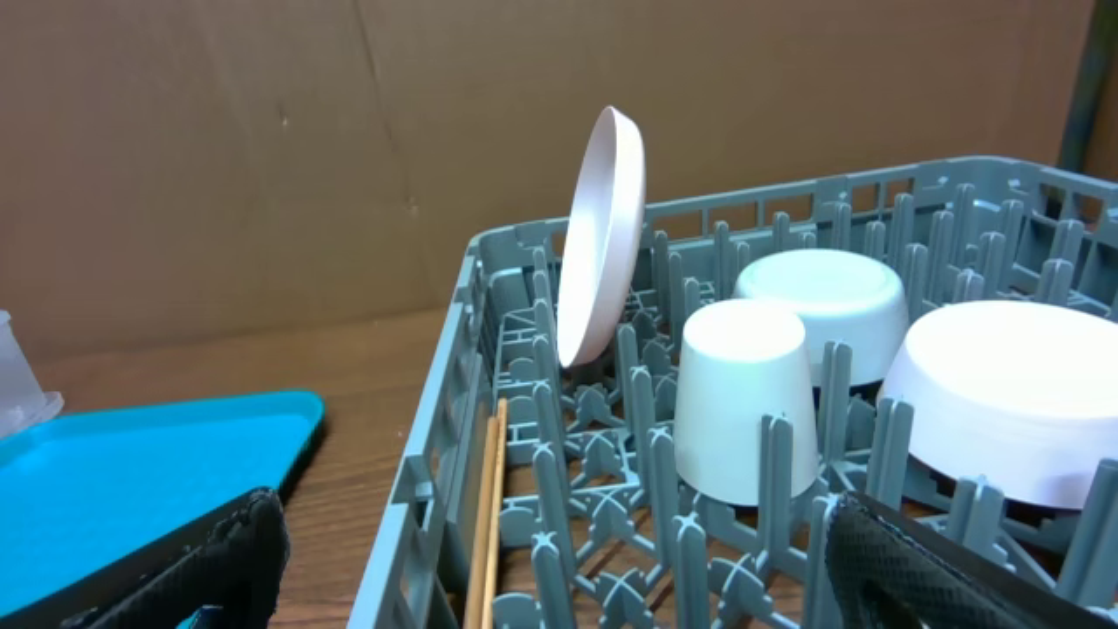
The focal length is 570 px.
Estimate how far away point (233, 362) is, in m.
0.595
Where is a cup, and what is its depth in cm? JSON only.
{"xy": [743, 357], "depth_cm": 25.4}
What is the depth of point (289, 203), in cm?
58.7
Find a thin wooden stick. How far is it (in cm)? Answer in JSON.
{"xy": [479, 556], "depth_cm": 28.0}
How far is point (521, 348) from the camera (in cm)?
49.8
